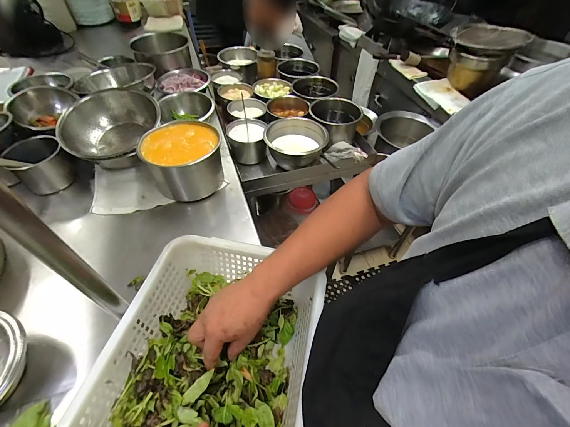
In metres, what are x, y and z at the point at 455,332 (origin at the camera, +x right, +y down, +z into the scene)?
(0.129, 0.090, 0.210)

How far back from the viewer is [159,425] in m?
0.337

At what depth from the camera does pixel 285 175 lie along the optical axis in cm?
75.0

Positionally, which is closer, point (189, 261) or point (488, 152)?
point (488, 152)

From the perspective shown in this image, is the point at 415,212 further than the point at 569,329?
Yes

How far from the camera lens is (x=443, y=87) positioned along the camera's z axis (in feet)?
3.842

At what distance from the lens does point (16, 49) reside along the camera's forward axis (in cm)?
115.5

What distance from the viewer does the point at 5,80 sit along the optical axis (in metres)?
0.979

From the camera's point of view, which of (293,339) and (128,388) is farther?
(293,339)

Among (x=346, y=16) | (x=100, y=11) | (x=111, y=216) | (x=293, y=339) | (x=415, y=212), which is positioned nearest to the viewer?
(x=415, y=212)

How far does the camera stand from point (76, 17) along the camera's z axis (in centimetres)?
132.2

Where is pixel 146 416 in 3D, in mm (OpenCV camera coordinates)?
(-170, 250, 342)

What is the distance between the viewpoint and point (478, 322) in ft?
0.639

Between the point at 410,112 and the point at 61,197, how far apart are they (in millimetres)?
1266

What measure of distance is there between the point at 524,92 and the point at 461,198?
93 mm

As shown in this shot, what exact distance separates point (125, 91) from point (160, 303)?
1.896 ft

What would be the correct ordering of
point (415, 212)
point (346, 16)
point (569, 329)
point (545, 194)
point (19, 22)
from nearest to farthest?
point (569, 329)
point (545, 194)
point (415, 212)
point (19, 22)
point (346, 16)

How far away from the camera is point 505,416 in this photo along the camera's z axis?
17.0 centimetres

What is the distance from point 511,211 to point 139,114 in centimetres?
81.9

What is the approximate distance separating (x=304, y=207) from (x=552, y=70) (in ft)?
3.696

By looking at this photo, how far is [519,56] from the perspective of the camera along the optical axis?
122.3 centimetres

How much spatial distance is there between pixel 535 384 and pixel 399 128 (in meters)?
1.278

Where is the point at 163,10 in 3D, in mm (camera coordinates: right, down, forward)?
(-642, -1075, 1471)
